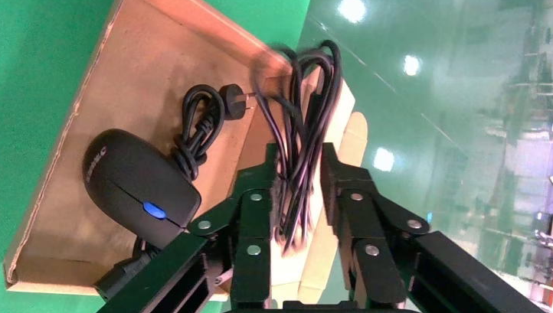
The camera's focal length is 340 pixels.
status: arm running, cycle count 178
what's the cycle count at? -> the cycle count is at 178.
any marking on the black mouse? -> light-colored brand lettering
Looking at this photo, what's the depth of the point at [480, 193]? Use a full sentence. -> Along the camera's viewing axis, the point at [480, 193] is 2.726 metres out.
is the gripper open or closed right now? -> partly open, around the cable
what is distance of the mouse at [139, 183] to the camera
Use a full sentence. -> The mouse at [139, 183] has a depth from the camera of 0.256 metres.
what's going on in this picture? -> a black robot gripper is at a bundle of black cable above an open cardboard box that has a black computer mouse in it, with a green surface around.
